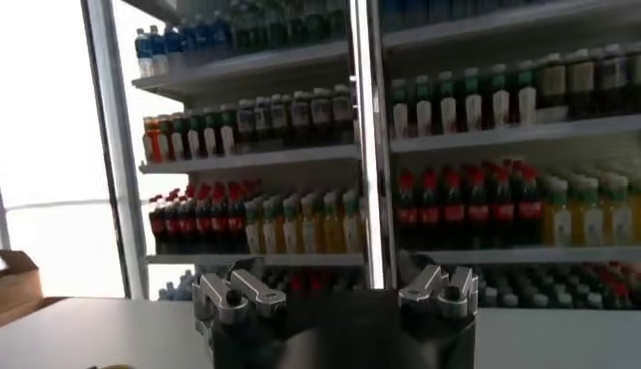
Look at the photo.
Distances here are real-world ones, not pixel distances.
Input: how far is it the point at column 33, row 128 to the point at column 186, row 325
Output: 2.26m.
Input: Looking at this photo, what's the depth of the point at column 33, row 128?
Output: 2.04m.
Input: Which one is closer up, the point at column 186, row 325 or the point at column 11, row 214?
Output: The point at column 186, row 325.
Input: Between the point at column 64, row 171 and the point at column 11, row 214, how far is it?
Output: 0.51m.
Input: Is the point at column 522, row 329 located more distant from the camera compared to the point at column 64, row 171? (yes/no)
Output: No.
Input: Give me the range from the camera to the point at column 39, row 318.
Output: 0.61m.
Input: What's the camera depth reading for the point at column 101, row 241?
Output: 2.13m.
